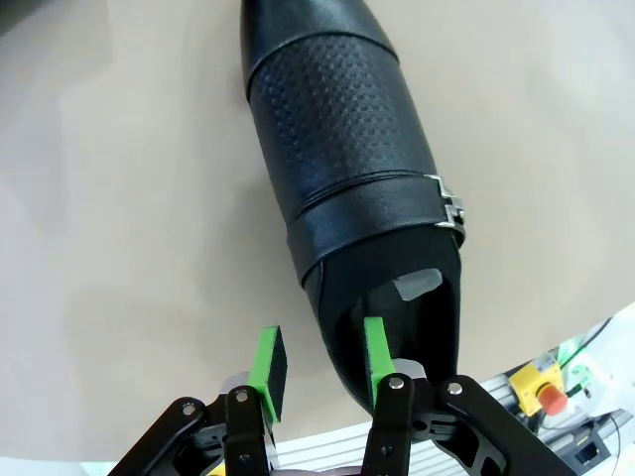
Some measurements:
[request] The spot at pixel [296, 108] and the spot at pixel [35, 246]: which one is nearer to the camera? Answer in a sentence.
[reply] The closer one is the spot at pixel [296, 108].
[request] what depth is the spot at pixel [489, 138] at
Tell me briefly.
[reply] Around 22.0 cm.
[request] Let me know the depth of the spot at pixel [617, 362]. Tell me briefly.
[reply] Approximately 39.7 cm.
